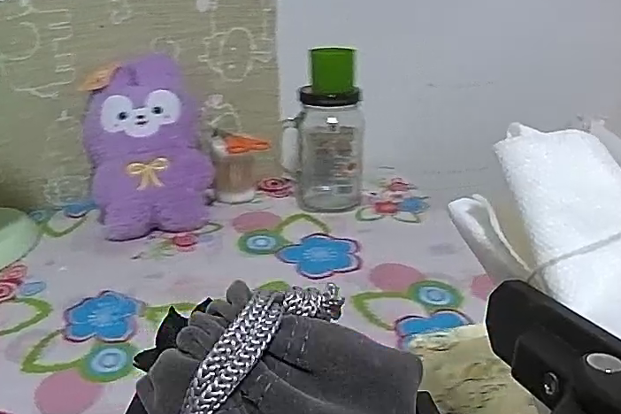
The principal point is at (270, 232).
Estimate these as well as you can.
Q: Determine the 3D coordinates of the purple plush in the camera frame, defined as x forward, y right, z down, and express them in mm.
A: 578, -137, -88
